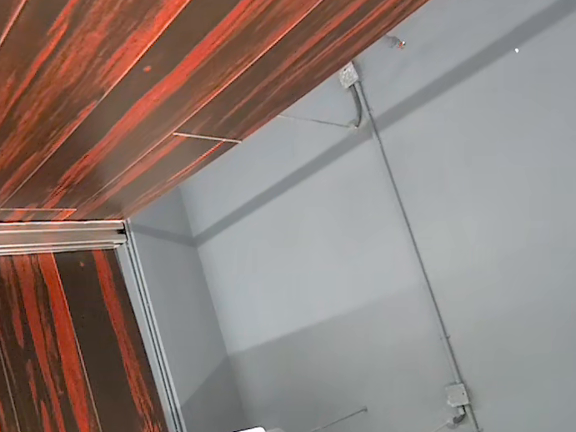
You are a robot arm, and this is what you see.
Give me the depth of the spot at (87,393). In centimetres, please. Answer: That's 73.7 cm.
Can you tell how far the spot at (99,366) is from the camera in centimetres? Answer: I'd estimate 76.8 cm.
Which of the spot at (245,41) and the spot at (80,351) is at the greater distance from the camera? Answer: The spot at (80,351) is the more distant one.
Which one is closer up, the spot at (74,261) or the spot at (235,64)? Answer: The spot at (235,64), I think.
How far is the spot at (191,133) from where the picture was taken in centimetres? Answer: Close to 64.6 cm.
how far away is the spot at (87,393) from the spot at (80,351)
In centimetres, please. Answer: My estimate is 5.7 cm.
